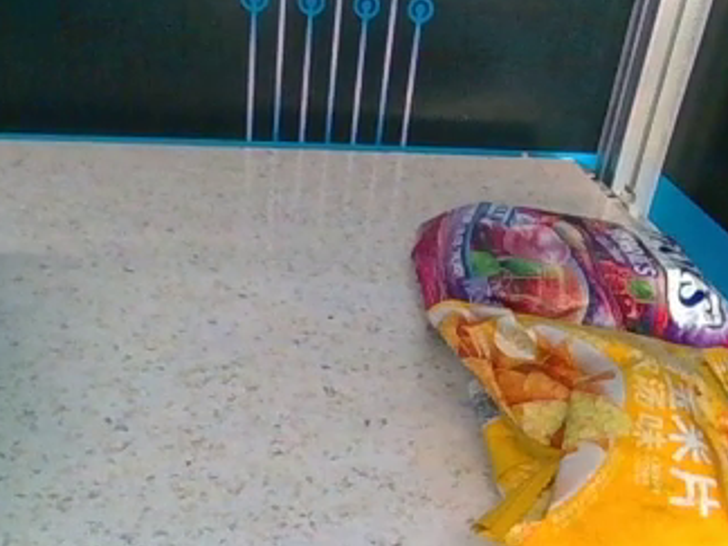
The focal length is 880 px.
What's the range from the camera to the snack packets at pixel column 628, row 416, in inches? In this image, the depth of the snack packets at pixel column 628, row 416 is roughly 11.6 inches.
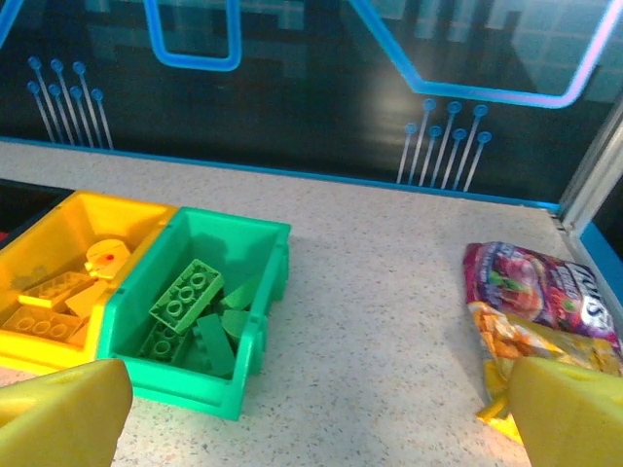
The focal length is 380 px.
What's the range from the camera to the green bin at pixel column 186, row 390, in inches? In this image, the depth of the green bin at pixel column 186, row 390 is roughly 11.5 inches.
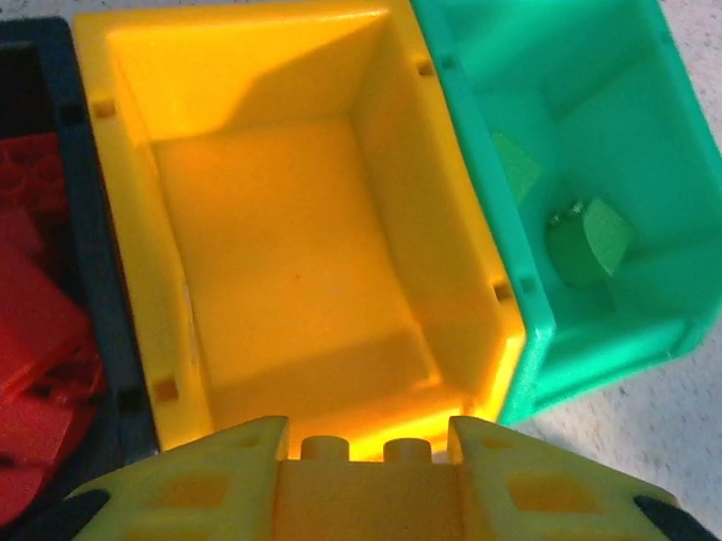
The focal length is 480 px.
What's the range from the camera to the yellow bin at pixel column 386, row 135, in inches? In this image, the depth of the yellow bin at pixel column 386, row 135 is roughly 8.4 inches.
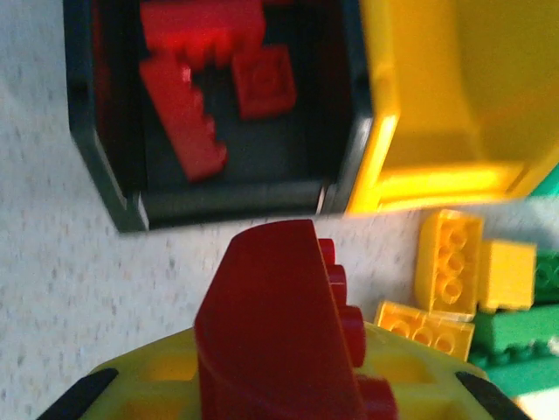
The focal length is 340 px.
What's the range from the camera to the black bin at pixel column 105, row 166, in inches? In this image, the depth of the black bin at pixel column 105, row 166 is roughly 5.4 inches.
